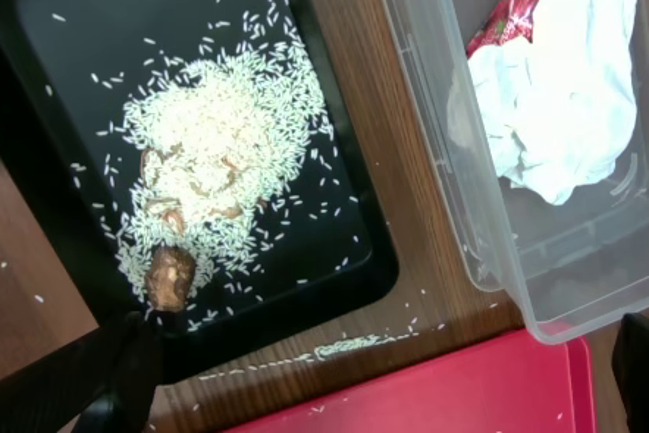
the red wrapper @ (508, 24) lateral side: right
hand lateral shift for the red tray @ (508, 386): right 10.9 cm
